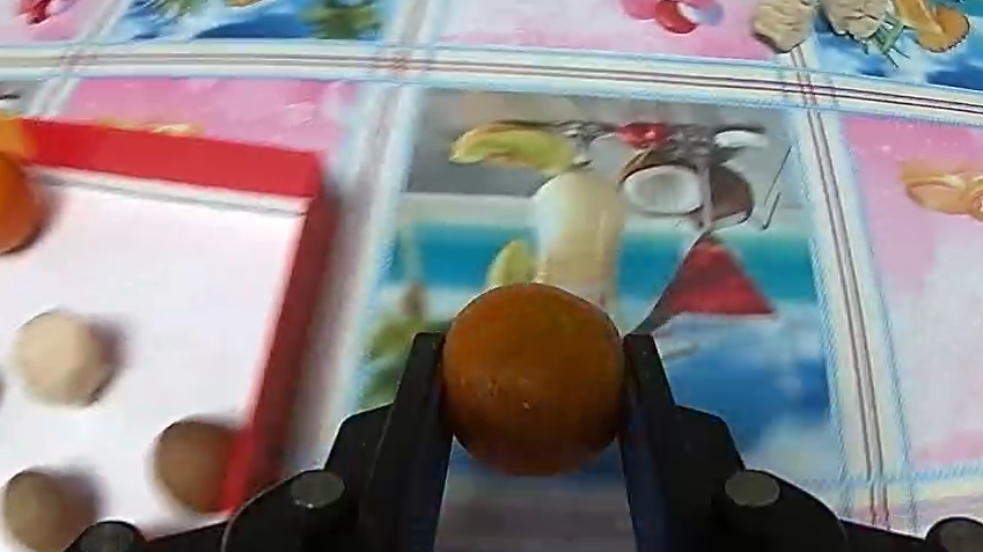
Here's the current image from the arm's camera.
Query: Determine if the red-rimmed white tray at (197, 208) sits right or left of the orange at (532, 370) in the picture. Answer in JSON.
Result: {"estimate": "left"}
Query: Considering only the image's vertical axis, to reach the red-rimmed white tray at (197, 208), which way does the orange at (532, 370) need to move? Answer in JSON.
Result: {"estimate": "up"}
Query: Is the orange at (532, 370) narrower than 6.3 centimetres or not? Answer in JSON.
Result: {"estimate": true}
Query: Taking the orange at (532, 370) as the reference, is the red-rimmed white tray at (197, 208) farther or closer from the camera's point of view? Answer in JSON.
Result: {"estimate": "farther"}
